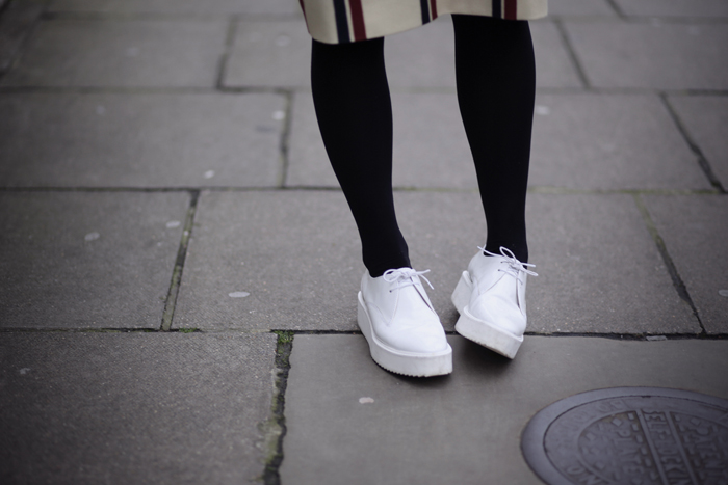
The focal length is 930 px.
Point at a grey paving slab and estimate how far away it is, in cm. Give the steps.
Pixel: (441, 241)
Edge pixels: (191, 258), (666, 270)
Apparent span = sqrt((666 - 191)^2 + (270 - 258)^2) = 475 px
Real span ≈ 72.6 cm
Distance = focal length * real span / apparent span = 930 * 72.6 / 475 = 142.1 cm
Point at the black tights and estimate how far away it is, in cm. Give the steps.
Pixel: (482, 116)
Edge pixels: (330, 158), (531, 104)
Apparent span = sqrt((531 - 330)^2 + (158 - 104)^2) = 208 px
Real span ≈ 26.4 cm
Distance = focal length * real span / apparent span = 930 * 26.4 / 208 = 118.0 cm
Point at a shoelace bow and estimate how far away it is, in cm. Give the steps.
Pixel: (512, 264)
Edge pixels: (477, 246), (537, 275)
Apparent span = sqrt((537 - 477)^2 + (275 - 246)^2) = 67 px
Real span ≈ 8.9 cm
Distance = focal length * real span / apparent span = 930 * 8.9 / 67 = 123.5 cm
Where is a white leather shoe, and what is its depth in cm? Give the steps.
Pixel: (493, 301)
Edge pixels: (491, 252), (493, 350)
Apparent span = sqrt((493 - 491)^2 + (350 - 252)^2) = 98 px
Real span ≈ 13.0 cm
Distance = focal length * real span / apparent span = 930 * 13.0 / 98 = 123.4 cm
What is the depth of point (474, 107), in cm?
120.4
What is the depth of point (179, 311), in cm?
132.1
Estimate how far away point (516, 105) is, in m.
1.193
